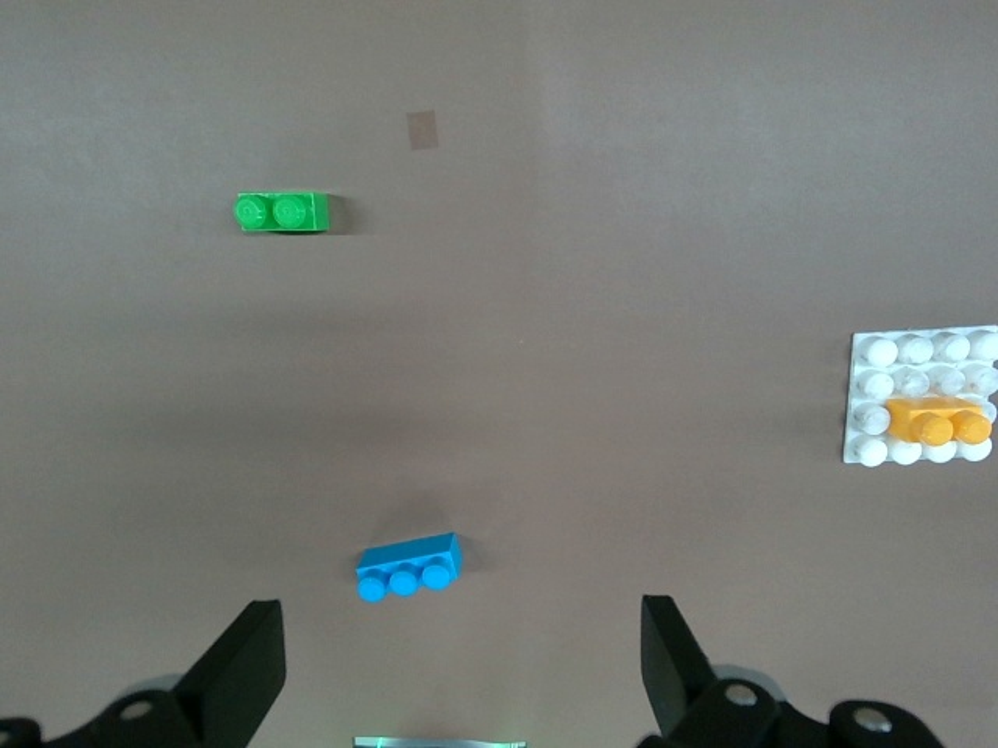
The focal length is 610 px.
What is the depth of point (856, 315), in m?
0.545
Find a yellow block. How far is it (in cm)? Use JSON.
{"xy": [933, 421], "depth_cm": 51.0}
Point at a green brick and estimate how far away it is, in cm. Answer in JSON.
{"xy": [261, 211], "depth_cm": 48.5}
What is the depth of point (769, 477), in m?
0.586
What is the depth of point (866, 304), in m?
0.542
